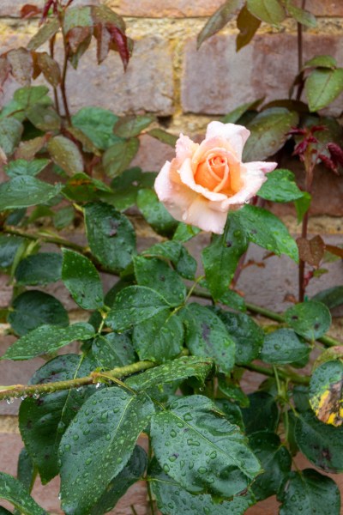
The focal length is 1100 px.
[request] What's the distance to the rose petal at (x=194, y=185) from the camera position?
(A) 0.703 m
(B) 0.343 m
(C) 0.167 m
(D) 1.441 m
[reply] (A)
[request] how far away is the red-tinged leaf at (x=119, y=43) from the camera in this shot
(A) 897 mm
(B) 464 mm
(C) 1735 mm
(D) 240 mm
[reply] (A)
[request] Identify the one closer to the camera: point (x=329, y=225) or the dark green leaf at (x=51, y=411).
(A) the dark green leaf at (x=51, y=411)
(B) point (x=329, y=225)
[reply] (A)
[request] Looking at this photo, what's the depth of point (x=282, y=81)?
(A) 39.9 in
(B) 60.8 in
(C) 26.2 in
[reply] (A)
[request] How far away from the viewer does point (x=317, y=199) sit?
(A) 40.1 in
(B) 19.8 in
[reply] (A)
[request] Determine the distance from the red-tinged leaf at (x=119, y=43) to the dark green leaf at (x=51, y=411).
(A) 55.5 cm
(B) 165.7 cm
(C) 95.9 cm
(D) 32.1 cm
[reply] (D)
